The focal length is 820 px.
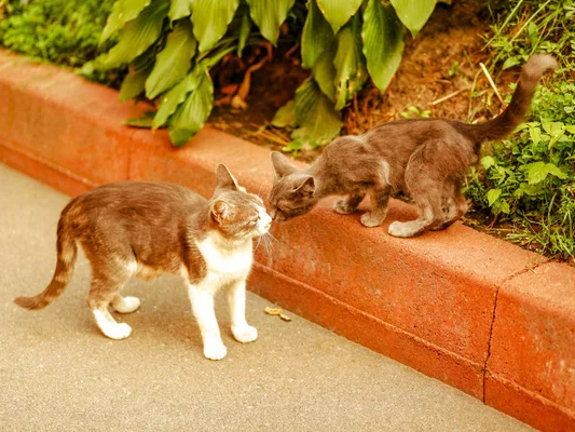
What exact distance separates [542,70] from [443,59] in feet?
4.48

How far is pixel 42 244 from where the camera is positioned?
5.16m

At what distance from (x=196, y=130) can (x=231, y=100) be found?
0.75 metres

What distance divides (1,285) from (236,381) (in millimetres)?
1607

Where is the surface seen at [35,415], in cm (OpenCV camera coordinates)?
(-111, 88, 362)

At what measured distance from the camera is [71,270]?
4224 millimetres

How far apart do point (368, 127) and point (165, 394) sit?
2112 millimetres

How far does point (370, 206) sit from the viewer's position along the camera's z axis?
4.24 meters

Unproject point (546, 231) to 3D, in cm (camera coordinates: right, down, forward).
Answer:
(123, 7, 392)

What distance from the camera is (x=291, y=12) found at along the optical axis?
527 centimetres

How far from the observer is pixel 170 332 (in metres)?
4.39

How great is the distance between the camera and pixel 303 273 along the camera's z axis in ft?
14.5

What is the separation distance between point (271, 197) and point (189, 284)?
0.60 m

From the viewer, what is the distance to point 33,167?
5.94 m

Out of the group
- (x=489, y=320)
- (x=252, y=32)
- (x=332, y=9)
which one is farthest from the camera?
(x=252, y=32)

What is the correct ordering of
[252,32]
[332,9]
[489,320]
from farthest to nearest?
[252,32], [332,9], [489,320]

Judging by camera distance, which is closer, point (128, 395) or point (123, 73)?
point (128, 395)

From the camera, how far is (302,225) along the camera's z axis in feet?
14.3

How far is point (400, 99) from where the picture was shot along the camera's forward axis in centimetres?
505

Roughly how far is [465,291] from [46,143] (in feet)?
10.9

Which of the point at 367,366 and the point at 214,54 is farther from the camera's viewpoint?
the point at 214,54

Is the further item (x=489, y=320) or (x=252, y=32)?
(x=252, y=32)

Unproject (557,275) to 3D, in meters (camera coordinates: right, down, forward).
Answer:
(1.19, 0.26, 3.63)
